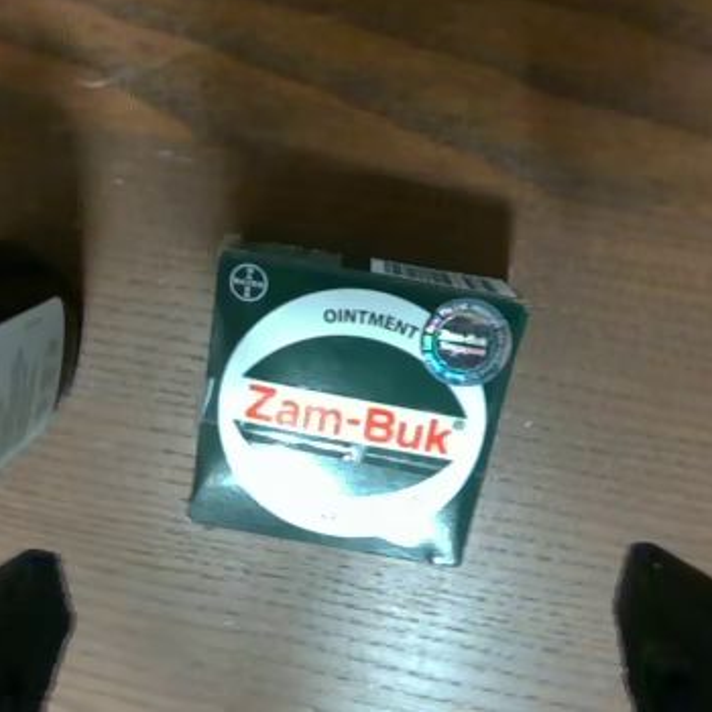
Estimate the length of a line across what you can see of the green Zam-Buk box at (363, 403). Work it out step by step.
Real span ≈ 6.0 cm
Edge pixels: (209, 378), (496, 426)
Apparent span = √((496 − 209)² + (426 − 378)²) = 291 px
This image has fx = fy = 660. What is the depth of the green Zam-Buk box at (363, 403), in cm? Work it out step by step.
Depth = focal length × real span ÷ apparent span = 660 × 6.0 ÷ 291 = 13.6 cm
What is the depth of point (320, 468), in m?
0.14
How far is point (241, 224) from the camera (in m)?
0.15
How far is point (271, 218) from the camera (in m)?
0.15
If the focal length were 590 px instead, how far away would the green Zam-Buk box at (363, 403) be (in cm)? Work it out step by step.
Depth = focal length × real span ÷ apparent span = 590 × 6.0 ÷ 291 = 12.2 cm
